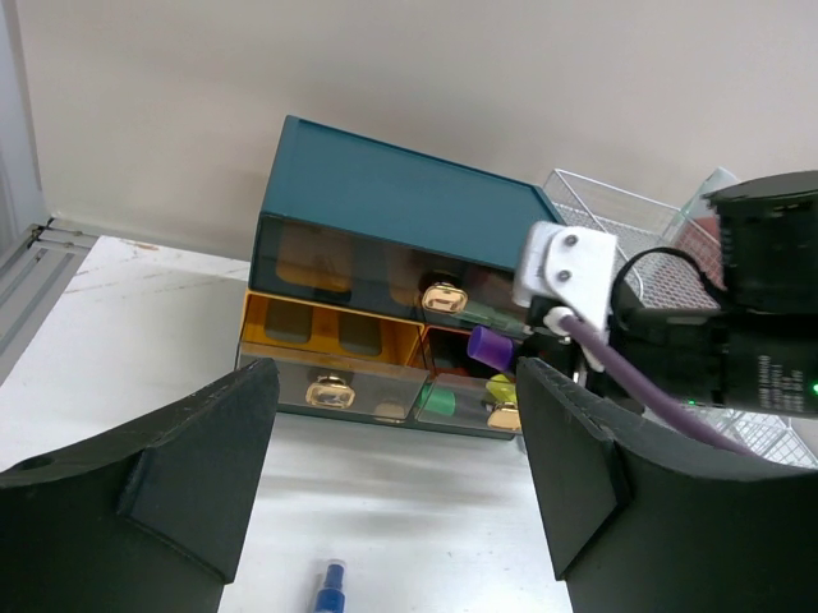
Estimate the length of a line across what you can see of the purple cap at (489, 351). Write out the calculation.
Actual span ≈ 2.4 cm
Edge pixels: (484, 363), (498, 334)
Span in pixels = √((498 − 484)² + (363 − 334)²) = 32 px
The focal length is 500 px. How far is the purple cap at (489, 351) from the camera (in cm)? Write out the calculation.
Distance = focal length × actual span / span in pixels = 500 × 2.4 / 32 = 37.5 cm
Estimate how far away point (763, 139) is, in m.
0.723
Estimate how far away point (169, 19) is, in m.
0.549
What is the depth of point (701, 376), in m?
0.258
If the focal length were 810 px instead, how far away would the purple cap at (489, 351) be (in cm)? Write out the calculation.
Distance = focal length × actual span / span in pixels = 810 × 2.4 / 32 = 60.8 cm
